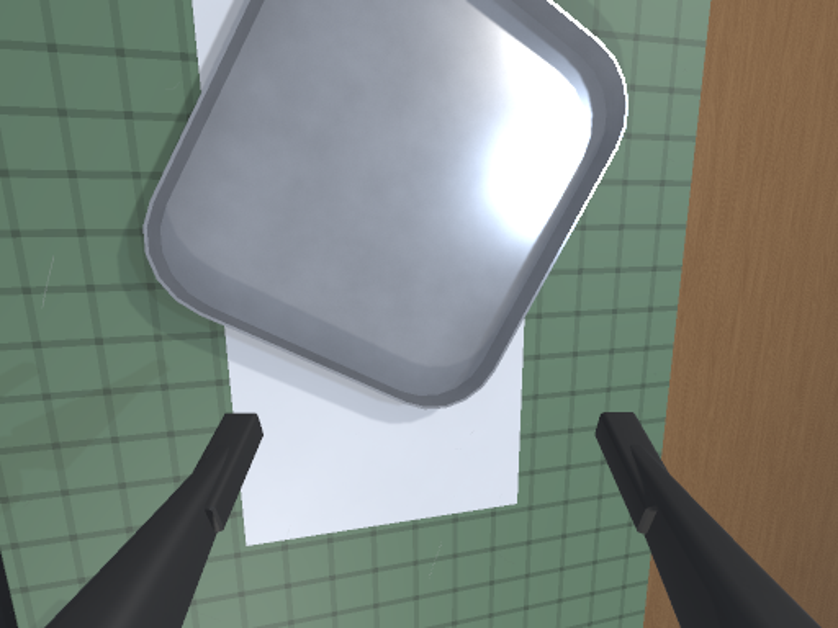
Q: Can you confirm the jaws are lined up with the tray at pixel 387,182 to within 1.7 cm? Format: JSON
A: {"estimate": false}
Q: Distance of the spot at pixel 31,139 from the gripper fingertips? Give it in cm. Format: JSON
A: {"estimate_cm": 31.6}
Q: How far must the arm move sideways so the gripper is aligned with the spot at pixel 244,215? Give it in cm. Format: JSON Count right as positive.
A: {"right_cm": -12.4}
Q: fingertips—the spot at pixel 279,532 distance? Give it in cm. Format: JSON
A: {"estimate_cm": 30.7}
